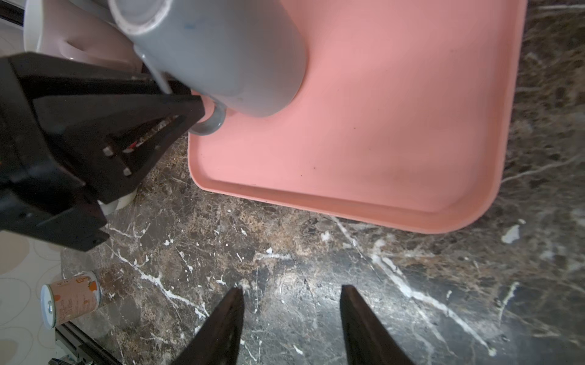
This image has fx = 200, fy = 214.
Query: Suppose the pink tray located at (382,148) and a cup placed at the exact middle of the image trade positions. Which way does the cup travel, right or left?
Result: Right.
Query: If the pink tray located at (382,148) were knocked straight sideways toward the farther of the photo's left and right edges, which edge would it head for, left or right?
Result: Left.
